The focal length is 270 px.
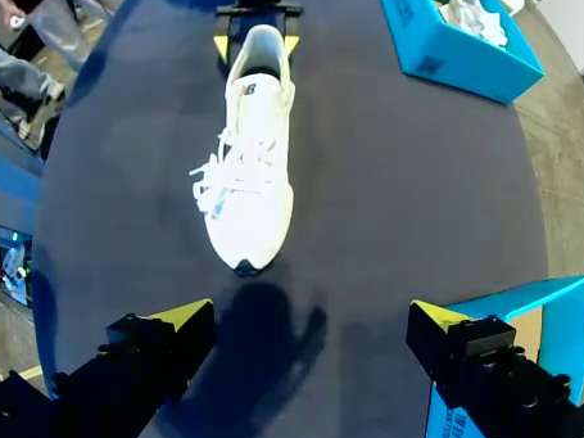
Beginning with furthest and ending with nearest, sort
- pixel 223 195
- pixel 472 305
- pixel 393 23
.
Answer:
pixel 393 23 → pixel 472 305 → pixel 223 195

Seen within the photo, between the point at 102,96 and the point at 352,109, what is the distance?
43.6cm

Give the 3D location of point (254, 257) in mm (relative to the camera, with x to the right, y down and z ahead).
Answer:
(-39, 40, 278)

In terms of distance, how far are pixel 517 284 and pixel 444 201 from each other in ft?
0.766

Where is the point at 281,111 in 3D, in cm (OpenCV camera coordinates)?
(-1.3, -12.1, 28.7)

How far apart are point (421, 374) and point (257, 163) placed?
1.202ft

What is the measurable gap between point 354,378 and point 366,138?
13.55 inches

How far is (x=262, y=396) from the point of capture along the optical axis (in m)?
0.297

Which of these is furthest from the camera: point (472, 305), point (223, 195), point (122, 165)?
point (122, 165)

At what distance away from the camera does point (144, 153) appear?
34.4 cm

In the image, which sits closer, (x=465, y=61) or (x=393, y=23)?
(x=465, y=61)

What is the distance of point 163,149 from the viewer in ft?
1.140

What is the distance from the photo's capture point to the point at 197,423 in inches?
10.95

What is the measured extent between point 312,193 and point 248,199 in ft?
0.362

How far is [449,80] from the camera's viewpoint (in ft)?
1.340

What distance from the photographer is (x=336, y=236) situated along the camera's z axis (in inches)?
13.66

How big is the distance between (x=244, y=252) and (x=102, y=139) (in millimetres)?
308

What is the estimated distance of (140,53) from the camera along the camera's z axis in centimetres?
37.8

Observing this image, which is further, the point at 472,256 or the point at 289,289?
the point at 472,256

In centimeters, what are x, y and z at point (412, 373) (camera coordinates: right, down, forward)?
(16.9, 22.6, 31.7)

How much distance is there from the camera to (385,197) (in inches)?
14.35

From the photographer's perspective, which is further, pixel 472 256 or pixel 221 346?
pixel 472 256

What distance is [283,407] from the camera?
0.295 m
